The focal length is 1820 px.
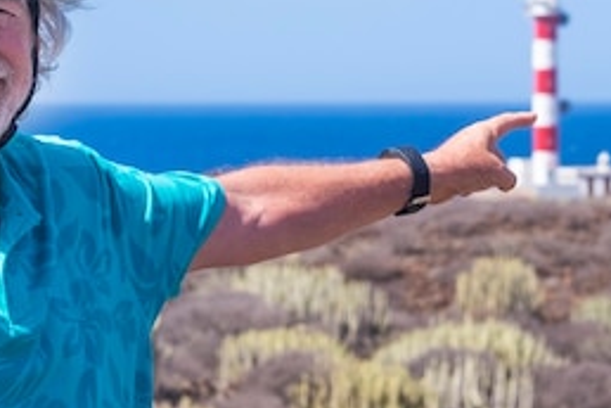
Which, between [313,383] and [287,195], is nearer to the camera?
[287,195]

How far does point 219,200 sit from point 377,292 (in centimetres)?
1354

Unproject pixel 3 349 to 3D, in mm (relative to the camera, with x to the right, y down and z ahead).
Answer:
(-393, 190, 2390)

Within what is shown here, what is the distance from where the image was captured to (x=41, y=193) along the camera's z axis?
2632 mm

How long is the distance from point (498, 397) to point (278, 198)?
867 cm

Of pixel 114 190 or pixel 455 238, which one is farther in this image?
pixel 455 238

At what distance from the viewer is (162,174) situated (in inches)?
115

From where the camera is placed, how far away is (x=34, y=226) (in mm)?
2556

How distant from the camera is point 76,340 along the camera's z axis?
250cm

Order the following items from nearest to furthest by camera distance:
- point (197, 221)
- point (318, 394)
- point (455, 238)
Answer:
point (197, 221)
point (318, 394)
point (455, 238)

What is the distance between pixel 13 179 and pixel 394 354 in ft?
34.4

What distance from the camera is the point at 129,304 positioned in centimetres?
270

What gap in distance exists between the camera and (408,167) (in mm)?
3252

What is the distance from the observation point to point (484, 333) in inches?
533

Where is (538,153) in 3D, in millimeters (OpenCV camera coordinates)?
(4663, -1017, 36201)

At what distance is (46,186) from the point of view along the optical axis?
8.67ft

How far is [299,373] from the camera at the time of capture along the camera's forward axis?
1176 centimetres

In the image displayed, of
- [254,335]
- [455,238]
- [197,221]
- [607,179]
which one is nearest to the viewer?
[197,221]

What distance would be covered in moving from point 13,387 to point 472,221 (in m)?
21.3

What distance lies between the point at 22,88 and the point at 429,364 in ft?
32.0

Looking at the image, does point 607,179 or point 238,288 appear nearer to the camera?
point 238,288

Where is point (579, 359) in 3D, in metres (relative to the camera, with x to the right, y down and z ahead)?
(2.12, 1.20, 14.04)

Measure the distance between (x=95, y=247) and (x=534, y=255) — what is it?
17.8 metres
